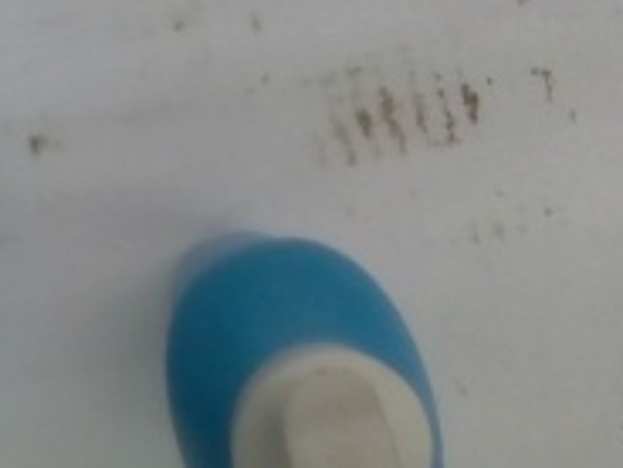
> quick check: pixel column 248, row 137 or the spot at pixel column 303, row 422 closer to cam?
the spot at pixel column 303, row 422
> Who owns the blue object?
I can't tell from the photo who owns it.
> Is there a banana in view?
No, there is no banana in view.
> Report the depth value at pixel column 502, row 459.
around 12.7 inches
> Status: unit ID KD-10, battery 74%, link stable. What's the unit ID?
KD-10
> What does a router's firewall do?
It filters network traffic, blocking connections that its rules don't allow.
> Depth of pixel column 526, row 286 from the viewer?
around 12.8 inches
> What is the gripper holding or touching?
No gripper fingers are clearly visible, so I can't tell whether it is holding or touching anything.
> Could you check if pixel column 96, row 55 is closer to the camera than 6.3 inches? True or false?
false
